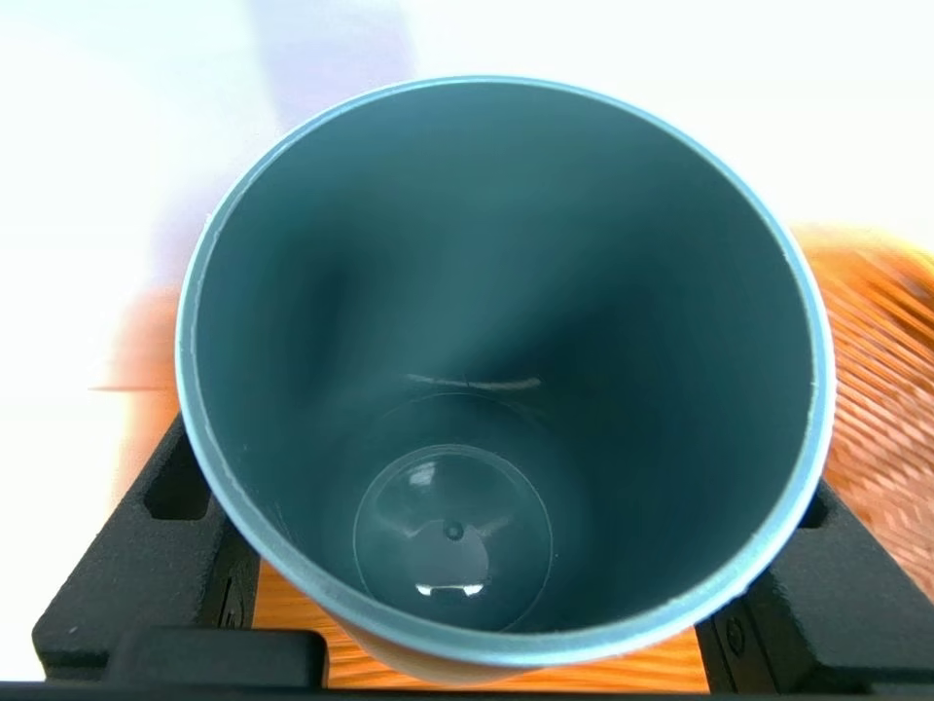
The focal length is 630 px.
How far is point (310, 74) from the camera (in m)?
0.399
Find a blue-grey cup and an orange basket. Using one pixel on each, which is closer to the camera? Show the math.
Blue-grey cup: pixel (506, 342), depth ≈ 14.3 cm
Orange basket: pixel (924, 389), depth ≈ 26.4 cm
Depths: 14.3 < 26.4
Closer: blue-grey cup
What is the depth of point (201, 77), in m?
0.398
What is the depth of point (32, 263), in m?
0.347
